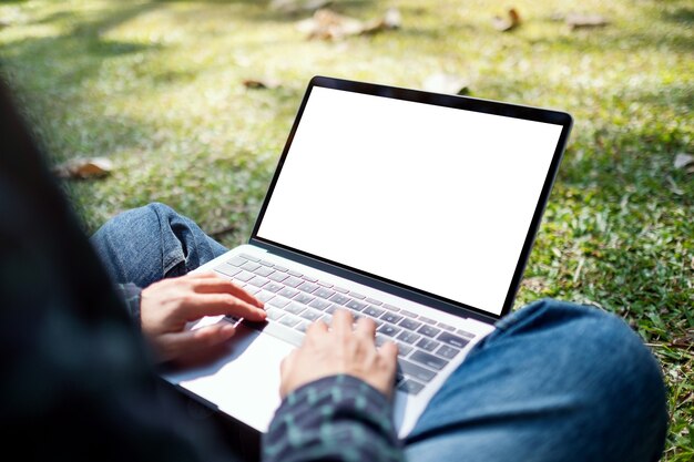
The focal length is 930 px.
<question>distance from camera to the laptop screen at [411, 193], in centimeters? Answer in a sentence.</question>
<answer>The laptop screen at [411, 193] lies at roughly 96.2 cm from the camera.</answer>
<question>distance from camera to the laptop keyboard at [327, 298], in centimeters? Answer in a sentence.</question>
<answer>The laptop keyboard at [327, 298] lies at roughly 93.2 cm from the camera.</answer>
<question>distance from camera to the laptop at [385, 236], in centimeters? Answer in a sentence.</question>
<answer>The laptop at [385, 236] lies at roughly 96.0 cm from the camera.</answer>
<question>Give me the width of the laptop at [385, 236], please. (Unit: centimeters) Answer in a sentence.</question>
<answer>The breadth of the laptop at [385, 236] is about 28.4 cm.</answer>
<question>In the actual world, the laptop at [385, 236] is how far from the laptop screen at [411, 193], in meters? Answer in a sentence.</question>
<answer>The real-world distance between the laptop at [385, 236] and the laptop screen at [411, 193] is approximately 0.053 m.</answer>
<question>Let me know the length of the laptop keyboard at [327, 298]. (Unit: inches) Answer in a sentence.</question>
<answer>The longest side of the laptop keyboard at [327, 298] is approximately 9.7 in.</answer>
